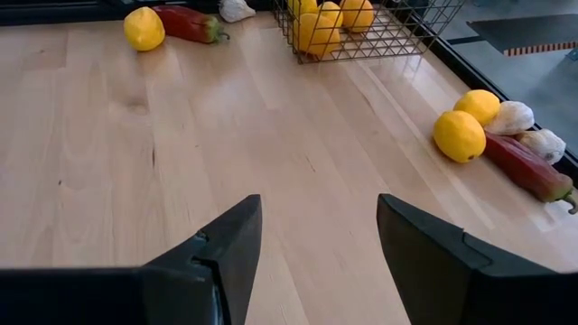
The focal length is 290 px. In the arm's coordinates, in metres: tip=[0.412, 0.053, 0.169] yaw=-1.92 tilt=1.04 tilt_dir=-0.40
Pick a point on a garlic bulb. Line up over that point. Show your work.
Garlic bulb: at (540, 141)
Where the gripper would land: (282, 312)
Error right in the image ≈ 0.316 m
Error up in the image ≈ 0.192 m
Image right, in the arm's axes = (cos(yaw), sin(yaw)) = (cos(-1.92), sin(-1.92)) = (-0.342, -0.940)
Image up, in the arm's axes = (-sin(yaw), cos(yaw)) = (0.940, -0.342)
Move = error right × image right + error up × image up = 0.316 × (-0.342, -0.940) + 0.192 × (0.940, -0.342) = (0.072, -0.363) m
New position = tip + move = (0.412, 0.053) + (0.072, -0.363) = (0.484, -0.310) m
Distance to move = √(0.072² + (-0.363)²) = 0.370 m
Already lined up (within 0.02 m)? 0.370 ≥ 0.02, so no
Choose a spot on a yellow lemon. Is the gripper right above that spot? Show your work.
Yellow lemon: at (143, 23)
Where the gripper would land: (282, 312)
Error right in the image ≈ -0.200 m
Error up in the image ≈ 0.339 m
Image right, in the arm's axes = (cos(yaw), sin(yaw)) = (cos(-1.92), sin(-1.92)) = (-0.342, -0.940)
Image up, in the arm's axes = (-sin(yaw), cos(yaw)) = (0.940, -0.342)
Move = error right × image right + error up × image up = -0.200 × (-0.342, -0.940) + 0.339 × (0.940, -0.342) = (0.387, 0.072) m
New position = tip + move = (0.412, 0.053) + (0.387, 0.072) = (0.799, 0.125) m
Distance to move = √(0.387² + 0.072²) = 0.394 m
Lined up (within 0.02 m)? 0.394 ≥ 0.02, so no
